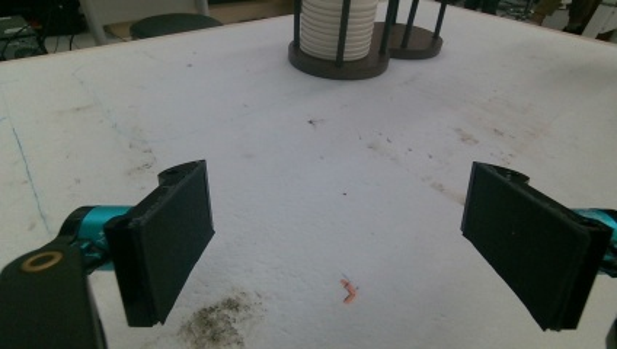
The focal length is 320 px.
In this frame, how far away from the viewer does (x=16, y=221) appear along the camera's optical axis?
15.4 centimetres

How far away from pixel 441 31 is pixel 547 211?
46.6 cm

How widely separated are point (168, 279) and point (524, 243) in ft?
0.282

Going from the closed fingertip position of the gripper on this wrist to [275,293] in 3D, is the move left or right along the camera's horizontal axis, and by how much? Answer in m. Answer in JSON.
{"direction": "left", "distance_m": 0.024}

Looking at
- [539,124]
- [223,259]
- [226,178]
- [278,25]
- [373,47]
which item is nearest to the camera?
[223,259]

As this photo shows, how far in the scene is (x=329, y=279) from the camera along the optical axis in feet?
0.458

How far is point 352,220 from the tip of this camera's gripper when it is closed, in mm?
58

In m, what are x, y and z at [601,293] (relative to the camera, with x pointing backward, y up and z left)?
(-0.140, -0.053, -0.131)

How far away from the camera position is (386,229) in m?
0.164

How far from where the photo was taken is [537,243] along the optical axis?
71 mm

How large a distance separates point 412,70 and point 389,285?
0.862 feet

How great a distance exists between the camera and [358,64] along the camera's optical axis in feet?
1.009

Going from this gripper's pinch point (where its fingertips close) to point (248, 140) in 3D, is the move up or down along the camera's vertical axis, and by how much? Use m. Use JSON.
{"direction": "up", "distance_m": 0.031}

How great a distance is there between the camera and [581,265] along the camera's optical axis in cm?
6.0

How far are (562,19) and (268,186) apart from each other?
10.941 feet

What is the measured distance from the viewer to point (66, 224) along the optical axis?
7.8 centimetres

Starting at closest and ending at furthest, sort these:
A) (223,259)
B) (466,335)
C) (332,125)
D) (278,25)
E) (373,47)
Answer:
(466,335) < (223,259) < (332,125) < (373,47) < (278,25)

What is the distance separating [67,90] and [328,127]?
0.712ft

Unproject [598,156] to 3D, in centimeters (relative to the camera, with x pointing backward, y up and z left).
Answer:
(-22.9, 1.3, -21.2)

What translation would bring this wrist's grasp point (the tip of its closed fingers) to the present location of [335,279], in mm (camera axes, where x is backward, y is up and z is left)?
(-26, -39, -2)

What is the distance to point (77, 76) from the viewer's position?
0.918 feet

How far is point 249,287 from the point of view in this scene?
0.135 metres

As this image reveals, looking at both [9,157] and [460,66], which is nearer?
[9,157]

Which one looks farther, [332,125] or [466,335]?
[332,125]

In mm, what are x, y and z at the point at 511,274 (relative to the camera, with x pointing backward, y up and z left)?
(-80, -25, -52)

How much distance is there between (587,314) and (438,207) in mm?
76

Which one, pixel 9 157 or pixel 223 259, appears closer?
pixel 223 259
